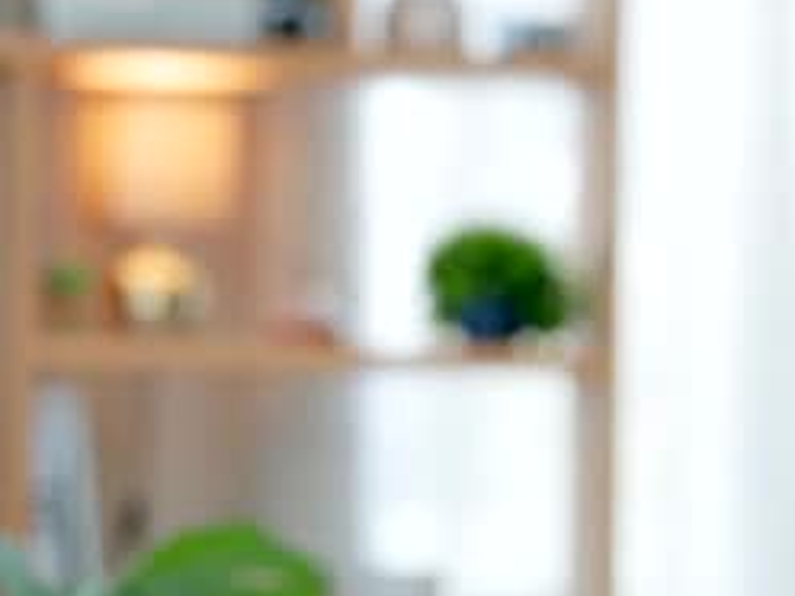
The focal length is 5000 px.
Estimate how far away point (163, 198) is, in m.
6.597
